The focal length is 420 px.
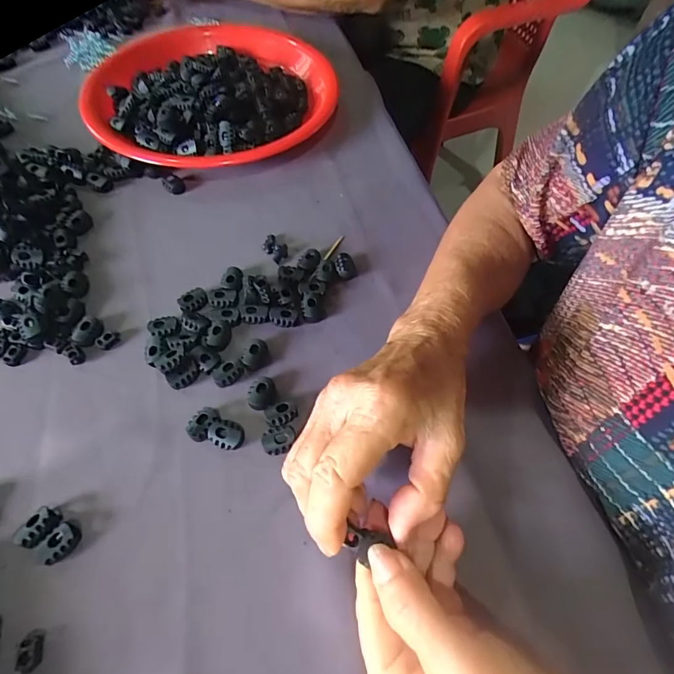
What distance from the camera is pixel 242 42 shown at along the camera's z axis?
19.35 inches

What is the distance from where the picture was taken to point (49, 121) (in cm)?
44.2

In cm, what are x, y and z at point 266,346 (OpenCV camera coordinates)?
(-5.1, 0.7, 30.6)

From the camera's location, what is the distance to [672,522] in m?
0.208

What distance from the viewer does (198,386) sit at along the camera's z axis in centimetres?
29.3

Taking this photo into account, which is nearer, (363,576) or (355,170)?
(363,576)

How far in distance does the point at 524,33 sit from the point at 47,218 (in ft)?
2.557

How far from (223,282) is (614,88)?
275mm

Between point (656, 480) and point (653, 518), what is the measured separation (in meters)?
0.025

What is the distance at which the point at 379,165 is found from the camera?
1.335 feet

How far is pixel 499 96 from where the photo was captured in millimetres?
773

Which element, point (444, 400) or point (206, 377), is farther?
point (206, 377)

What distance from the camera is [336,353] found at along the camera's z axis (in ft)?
1.017

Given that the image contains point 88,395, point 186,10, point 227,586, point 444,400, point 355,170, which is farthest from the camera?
point 186,10

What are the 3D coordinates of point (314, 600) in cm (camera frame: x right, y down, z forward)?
(-1.2, 14.4, 23.0)

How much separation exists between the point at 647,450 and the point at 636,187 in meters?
0.133

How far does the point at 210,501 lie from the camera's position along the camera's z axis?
257 mm

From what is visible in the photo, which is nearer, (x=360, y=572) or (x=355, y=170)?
(x=360, y=572)

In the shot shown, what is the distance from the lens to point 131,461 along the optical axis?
265 mm

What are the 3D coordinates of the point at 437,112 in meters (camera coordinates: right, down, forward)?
(0.162, -0.362, 0.679)

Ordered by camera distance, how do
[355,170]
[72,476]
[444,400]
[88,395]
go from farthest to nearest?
[355,170], [88,395], [72,476], [444,400]

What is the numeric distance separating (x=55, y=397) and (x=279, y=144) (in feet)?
0.916

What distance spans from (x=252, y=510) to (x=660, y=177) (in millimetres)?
282
